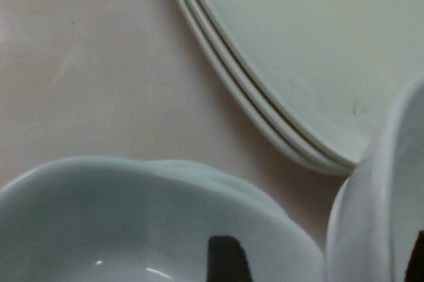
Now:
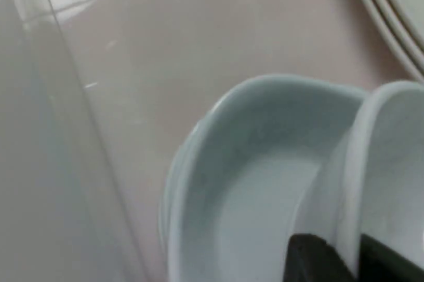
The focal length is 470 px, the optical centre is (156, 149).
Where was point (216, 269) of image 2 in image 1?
out of view
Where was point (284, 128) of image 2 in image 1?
[111, 211]
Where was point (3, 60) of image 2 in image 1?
out of view
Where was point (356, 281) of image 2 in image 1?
on the gripper
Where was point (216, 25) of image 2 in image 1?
[41, 81]
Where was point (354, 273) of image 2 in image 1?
on the gripper
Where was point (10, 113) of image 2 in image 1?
out of view
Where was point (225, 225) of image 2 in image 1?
out of view
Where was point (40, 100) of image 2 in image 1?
out of view
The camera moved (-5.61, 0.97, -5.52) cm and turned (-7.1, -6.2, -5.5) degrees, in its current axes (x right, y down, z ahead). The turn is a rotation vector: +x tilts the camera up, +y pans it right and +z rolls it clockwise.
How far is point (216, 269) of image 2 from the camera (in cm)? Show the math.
In image 1: out of view, so can't triangulate
Depth ≈ 19.3 cm
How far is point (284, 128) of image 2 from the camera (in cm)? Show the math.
In image 1: (111, 211)
Lens distortion: small
Without the rotation = (111, 211) rotated by (7.1, 6.2, 5.5) degrees = (159, 150)
Shift in x = 159 - 284 = -125 px
Pixels from centre = 159 - 156 = 3 px
Depth = (focal length × move right - pixels from centre × move ahead) / shift = (470 × (-5.61) - 3 × (-5.52)) / (-125) = (-2636.7 - (-16.56)) / (-125) = -2620.14 / (-125) = 21.0 cm
